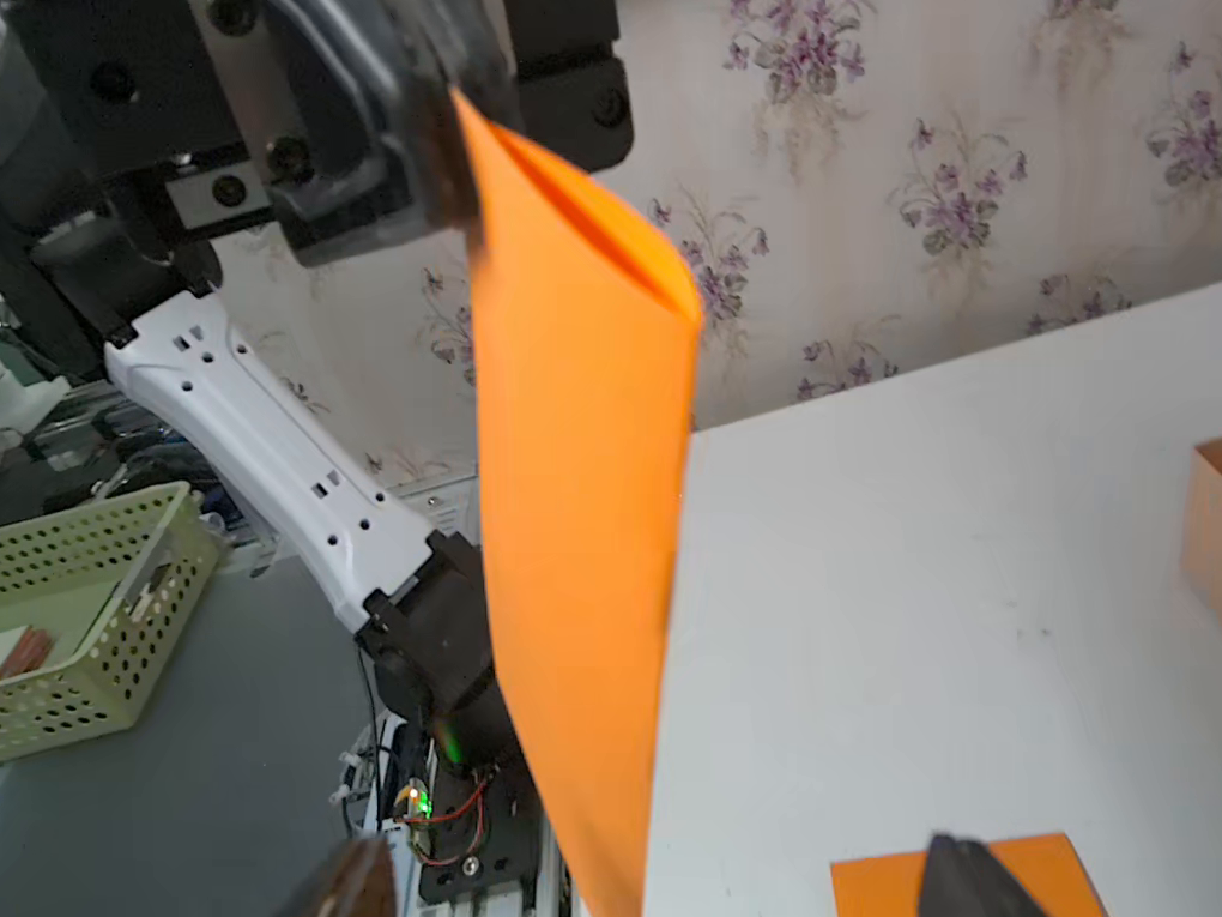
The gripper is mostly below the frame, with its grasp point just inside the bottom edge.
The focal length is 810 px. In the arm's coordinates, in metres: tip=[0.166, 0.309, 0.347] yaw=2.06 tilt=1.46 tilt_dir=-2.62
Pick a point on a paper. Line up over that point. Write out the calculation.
Paper: pixel (590, 319)
Spot straight below the gripper: (646, 883)
Gap right in the image: about 0.011 m (as if seen from straight overhead; perspective puts the point's pixel left of the landing spot)
Gap up in the image: about 0.006 m
Image right, in the arm's axes = (cos(yaw), sin(yaw)) = (cos(2.06), sin(2.06)) = (-0.470, 0.883)
Image up, in the arm's axes = (-sin(yaw), cos(yaw)) = (-0.883, -0.470)
Move = gap right * image right + gap up * image up = 0.011 * (-0.470, 0.883) + 0.006 * (-0.883, -0.470) = (-0.010, 0.007) m
New position = tip + move = (0.166, 0.309) + (-0.010, 0.007) = (0.156, 0.316) m
Length of the move = sqrt((-0.010)^2 + 0.007^2) = 0.012 m
Lined up before moving (within 0.02 m)? 0.012 < 0.02, so yes
